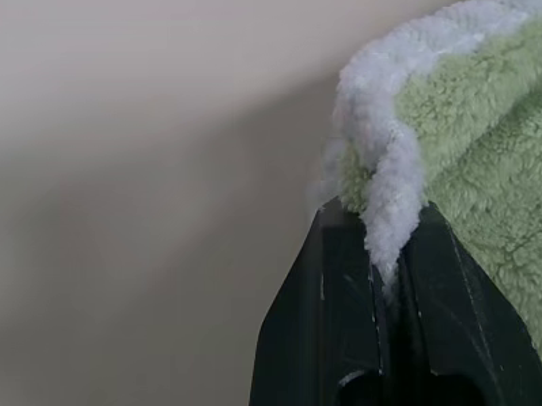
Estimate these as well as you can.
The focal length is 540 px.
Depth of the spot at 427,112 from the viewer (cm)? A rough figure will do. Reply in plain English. The distance from the camera to the spot at 427,112 is 9 cm.
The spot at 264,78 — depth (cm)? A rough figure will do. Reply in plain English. From the viewpoint of this photo, the spot at 264,78 is 13 cm away.
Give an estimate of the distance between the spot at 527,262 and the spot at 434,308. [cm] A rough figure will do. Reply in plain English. The spot at 527,262 and the spot at 434,308 sit about 3 cm from each other.
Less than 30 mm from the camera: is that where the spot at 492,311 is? No
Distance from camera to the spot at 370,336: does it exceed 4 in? No
